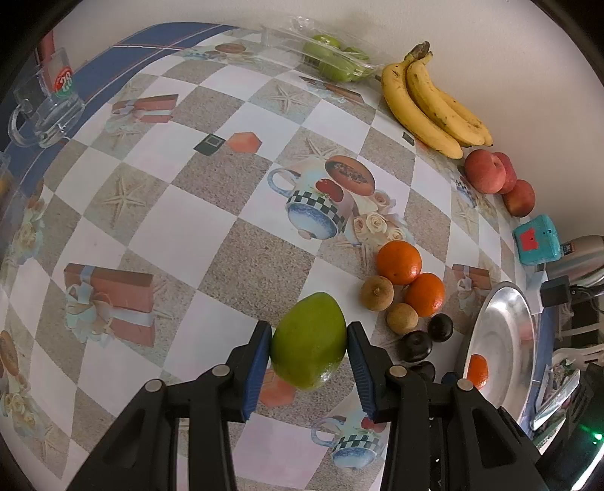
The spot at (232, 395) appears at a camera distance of 0.069 meters.
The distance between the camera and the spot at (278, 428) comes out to 0.132 meters.
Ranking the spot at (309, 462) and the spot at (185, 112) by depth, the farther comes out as the spot at (185, 112).
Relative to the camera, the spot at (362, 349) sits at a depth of 0.093 meters.
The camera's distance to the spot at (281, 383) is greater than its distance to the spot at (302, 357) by 0.040 meters.
